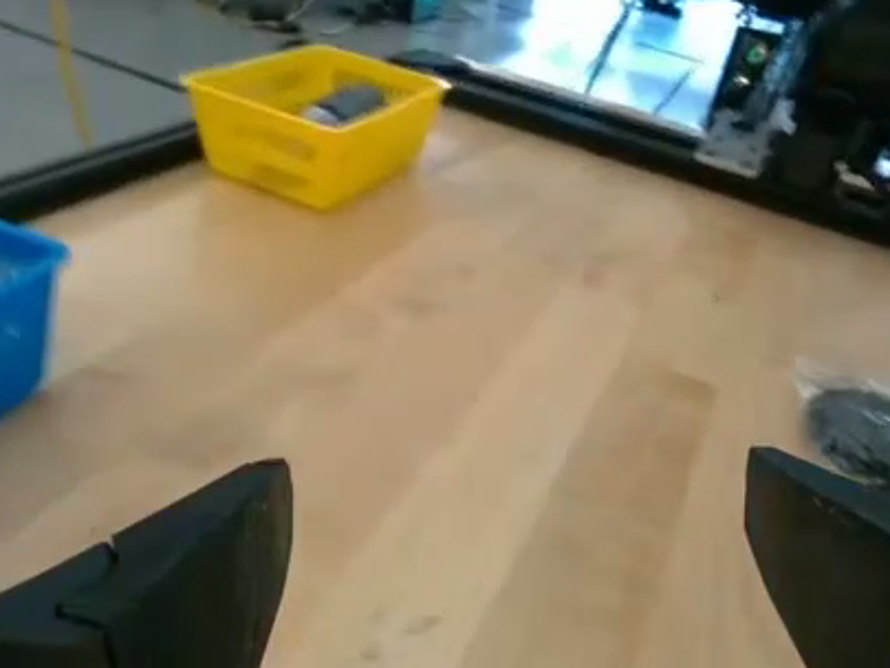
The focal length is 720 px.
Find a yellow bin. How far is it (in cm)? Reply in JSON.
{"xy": [318, 164], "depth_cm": 41.9}
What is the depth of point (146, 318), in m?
0.327
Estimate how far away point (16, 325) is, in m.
0.252
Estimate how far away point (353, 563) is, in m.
0.236
